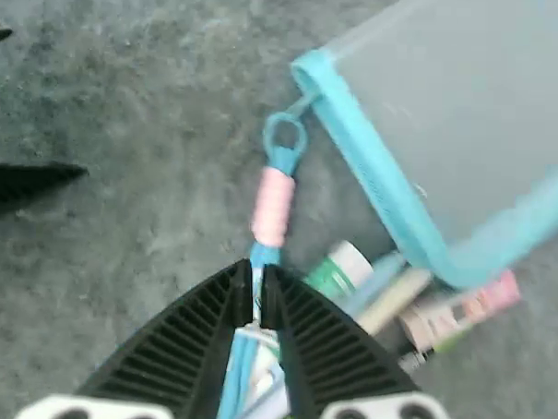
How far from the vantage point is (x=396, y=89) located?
8.13 inches

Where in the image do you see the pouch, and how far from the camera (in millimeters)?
[464, 97], 213 millimeters

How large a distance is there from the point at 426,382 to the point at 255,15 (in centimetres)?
20.4

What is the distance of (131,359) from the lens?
0.088 meters

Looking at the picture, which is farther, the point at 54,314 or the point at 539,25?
the point at 539,25

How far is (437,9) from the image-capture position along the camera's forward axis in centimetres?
20.8

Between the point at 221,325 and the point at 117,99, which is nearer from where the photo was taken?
the point at 221,325

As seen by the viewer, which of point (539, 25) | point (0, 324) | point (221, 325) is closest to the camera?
point (221, 325)

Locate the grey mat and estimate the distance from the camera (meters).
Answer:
[122, 97], 0.189 meters

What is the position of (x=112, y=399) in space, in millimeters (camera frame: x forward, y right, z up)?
(77, -30, -35)

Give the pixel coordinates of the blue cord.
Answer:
(280,149)

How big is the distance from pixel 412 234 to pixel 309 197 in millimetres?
51

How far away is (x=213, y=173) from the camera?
196 millimetres

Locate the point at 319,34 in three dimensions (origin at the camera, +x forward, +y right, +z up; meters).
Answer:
(0.200, 0.020, 0.084)

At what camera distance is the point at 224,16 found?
19.3 cm

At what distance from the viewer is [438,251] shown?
0.624 ft

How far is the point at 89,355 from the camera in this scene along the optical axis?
0.194 meters

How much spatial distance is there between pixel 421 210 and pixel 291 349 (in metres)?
0.114

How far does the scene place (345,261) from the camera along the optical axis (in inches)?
7.47

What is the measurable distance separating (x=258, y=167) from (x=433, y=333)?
12.1 centimetres
